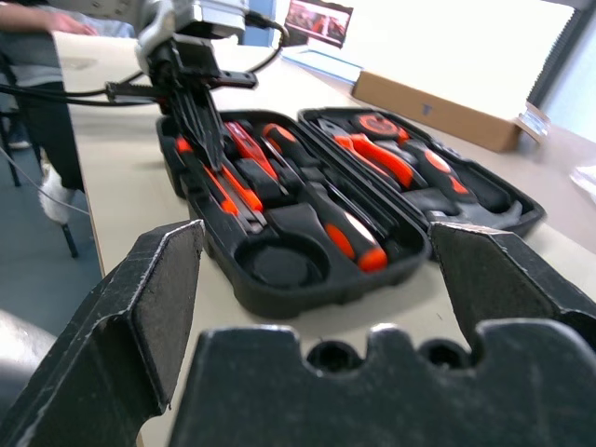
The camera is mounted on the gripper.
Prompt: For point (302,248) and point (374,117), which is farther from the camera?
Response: point (374,117)

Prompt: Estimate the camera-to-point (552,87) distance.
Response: 65.7 centimetres

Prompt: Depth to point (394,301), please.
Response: 23.6 centimetres

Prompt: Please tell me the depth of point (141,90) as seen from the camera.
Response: 30.0 centimetres

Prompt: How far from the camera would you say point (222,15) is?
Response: 25.2 centimetres

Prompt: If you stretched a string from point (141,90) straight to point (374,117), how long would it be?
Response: 27.0 centimetres

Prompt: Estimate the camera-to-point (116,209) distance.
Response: 26.8 centimetres

